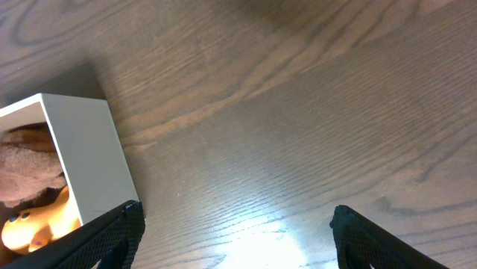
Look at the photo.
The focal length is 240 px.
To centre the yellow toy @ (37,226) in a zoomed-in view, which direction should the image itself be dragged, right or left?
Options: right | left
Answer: right
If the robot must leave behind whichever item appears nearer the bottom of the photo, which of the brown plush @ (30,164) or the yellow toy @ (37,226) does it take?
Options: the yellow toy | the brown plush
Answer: the brown plush
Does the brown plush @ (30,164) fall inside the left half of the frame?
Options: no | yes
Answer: yes
